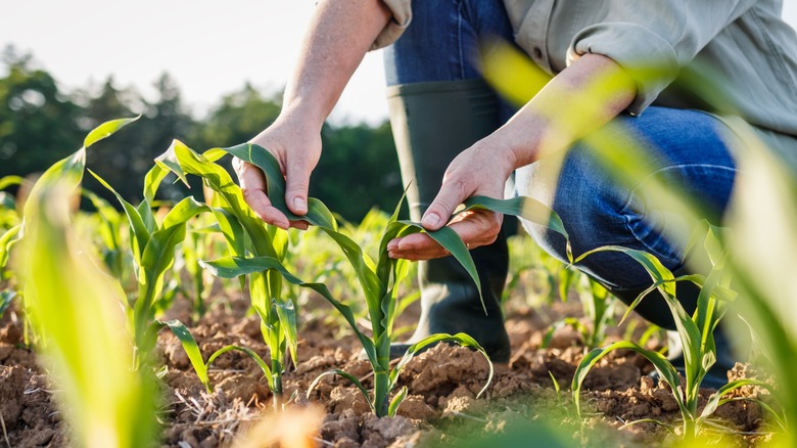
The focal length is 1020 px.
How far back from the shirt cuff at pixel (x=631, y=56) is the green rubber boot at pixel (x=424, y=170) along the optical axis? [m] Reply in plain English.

Measured from the camera, the green rubber boot at pixel (x=424, y=170) sits behind the shirt cuff at pixel (x=631, y=56) by 0.31 m.

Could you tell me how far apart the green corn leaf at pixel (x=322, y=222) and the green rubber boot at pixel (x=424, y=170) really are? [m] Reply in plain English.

The distance separating the green corn leaf at pixel (x=322, y=222) and the green rubber boot at pixel (x=424, y=170) is roughly 0.42 m.

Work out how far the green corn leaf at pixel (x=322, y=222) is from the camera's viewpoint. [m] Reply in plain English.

The distance between the lens and the green corn leaf at pixel (x=322, y=222) is 1.04 m.

